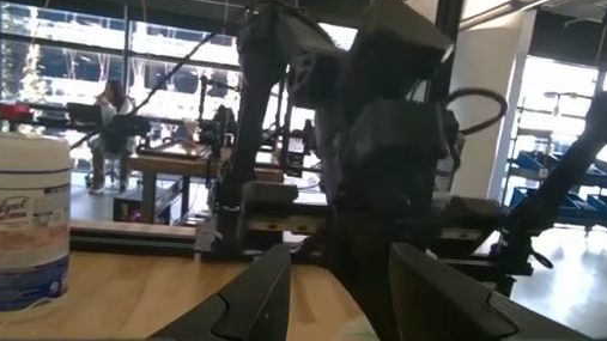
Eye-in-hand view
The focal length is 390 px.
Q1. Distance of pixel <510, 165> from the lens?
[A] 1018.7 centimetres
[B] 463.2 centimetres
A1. B

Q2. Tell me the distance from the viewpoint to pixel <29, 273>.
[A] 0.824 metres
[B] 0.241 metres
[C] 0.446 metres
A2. C

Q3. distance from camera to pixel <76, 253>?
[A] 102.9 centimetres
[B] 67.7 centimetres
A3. B

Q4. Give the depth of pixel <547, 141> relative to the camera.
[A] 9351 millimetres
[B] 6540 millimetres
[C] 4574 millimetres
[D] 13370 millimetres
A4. C

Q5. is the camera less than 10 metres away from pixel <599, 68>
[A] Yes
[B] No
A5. A

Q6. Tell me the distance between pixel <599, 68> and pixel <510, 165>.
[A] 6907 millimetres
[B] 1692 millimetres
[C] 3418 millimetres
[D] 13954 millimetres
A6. B

